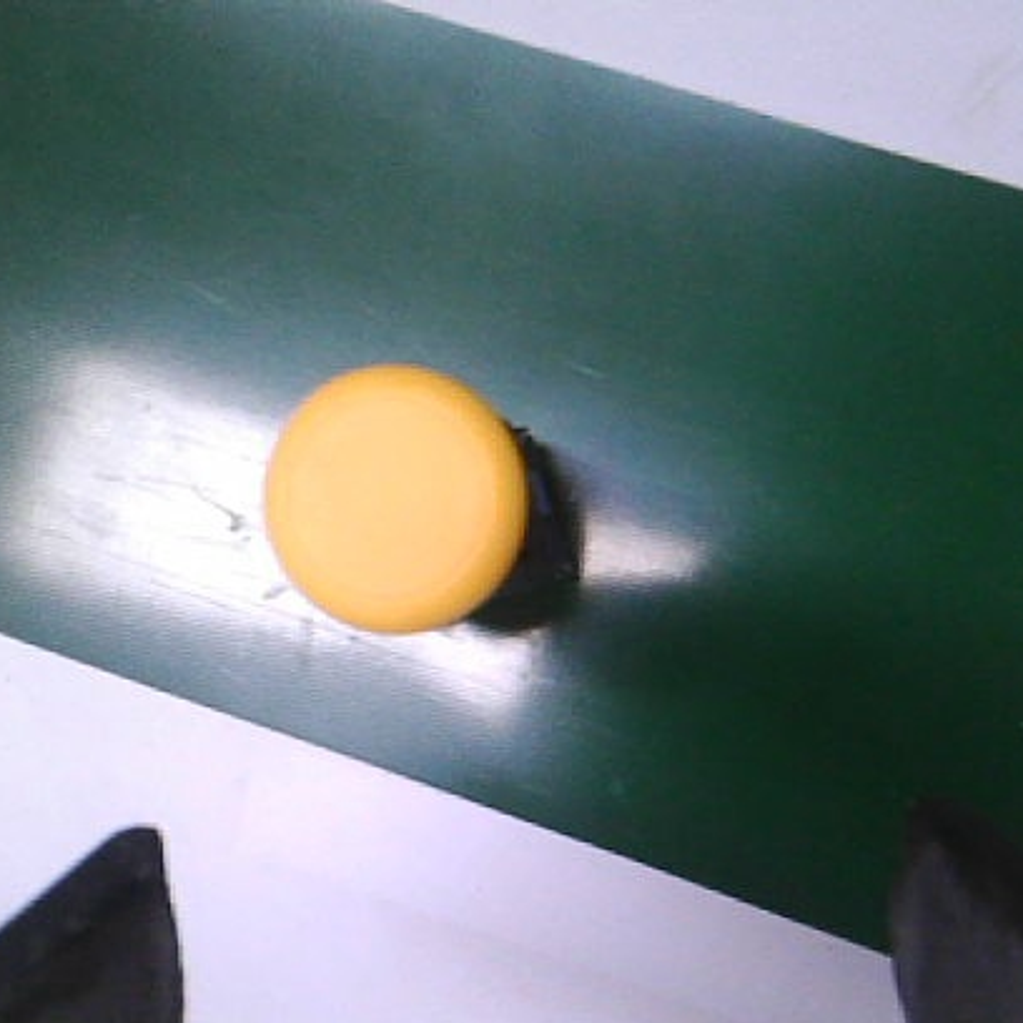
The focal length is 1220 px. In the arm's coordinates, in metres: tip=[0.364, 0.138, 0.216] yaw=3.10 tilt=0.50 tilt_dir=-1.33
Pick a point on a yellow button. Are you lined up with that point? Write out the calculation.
Yellow button: pixel (394, 487)
Going straight down, the gripper lands at: (639, 807)
Offset right in the image ≈ -0.015 m
Offset up in the image ≈ 0.042 m
Image right, in the arm's axes = (cos(yaw), sin(yaw)) = (cos(3.10), sin(3.10)) = (-0.999, 0.042)
Image up, in the arm's axes = (-sin(yaw), cos(yaw)) = (-0.042, -0.999)
Move = offset right × image right + offset up × image up = -0.015 × (-0.999, 0.042) + 0.042 × (-0.042, -0.999) = (0.013, -0.043) m
New position = tip + move = (0.364, 0.138) + (0.013, -0.043) = (0.377, 0.095) m
Length of the move = √(0.013² + (-0.043)²) = 0.045 m
Lined up (within 0.02 m)? 0.045 ≥ 0.02, so no
